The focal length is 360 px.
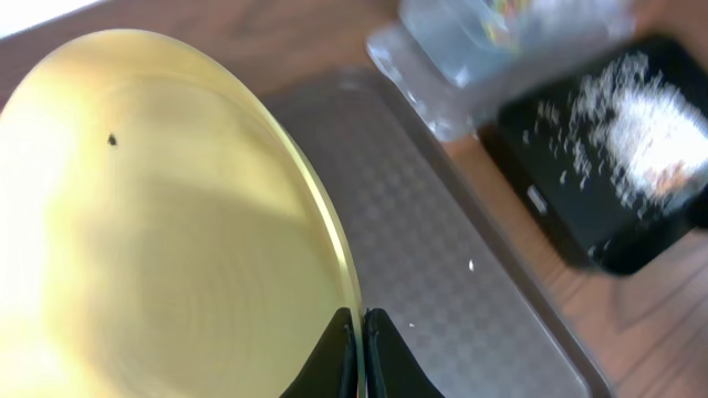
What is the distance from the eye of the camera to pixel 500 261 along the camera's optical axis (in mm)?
331

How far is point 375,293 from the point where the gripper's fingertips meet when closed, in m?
0.22

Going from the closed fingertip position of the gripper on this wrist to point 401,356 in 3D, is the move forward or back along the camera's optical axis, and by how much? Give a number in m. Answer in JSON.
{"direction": "back", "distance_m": 0.028}

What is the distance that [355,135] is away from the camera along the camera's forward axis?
0.35m

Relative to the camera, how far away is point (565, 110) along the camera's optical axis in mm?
392

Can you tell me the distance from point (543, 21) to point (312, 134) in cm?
28.1

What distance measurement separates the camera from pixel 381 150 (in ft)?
1.15

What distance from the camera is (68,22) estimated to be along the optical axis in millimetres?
349

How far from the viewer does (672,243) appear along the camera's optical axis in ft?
1.02

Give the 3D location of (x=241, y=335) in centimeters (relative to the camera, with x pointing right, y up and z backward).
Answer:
(-4.2, -5.0, -13.1)

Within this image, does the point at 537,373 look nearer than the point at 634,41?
Yes

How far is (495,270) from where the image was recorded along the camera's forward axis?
0.33 m

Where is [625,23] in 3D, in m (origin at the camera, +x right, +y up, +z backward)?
(0.338, 0.222, -0.447)

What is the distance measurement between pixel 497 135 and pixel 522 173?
0.05 m

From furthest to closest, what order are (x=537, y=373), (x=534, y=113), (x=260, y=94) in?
(x=534, y=113) → (x=260, y=94) → (x=537, y=373)

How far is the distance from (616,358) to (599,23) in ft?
1.27

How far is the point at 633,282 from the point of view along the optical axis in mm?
347

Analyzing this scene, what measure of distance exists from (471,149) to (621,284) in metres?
0.19

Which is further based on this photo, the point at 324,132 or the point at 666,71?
the point at 666,71

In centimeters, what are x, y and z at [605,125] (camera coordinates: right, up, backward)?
(27.5, 8.2, -39.3)

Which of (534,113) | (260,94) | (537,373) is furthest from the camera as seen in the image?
(534,113)

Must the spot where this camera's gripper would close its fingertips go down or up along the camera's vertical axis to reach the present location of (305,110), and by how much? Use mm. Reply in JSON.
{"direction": "up", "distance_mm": 122}

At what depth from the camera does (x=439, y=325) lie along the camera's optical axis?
306 mm

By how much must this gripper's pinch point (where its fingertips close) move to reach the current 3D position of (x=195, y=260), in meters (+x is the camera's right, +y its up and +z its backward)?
(-0.062, 0.010, -0.044)

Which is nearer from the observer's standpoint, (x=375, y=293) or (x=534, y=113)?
(x=375, y=293)

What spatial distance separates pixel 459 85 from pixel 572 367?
0.29 metres

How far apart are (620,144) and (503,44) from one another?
16.7 cm
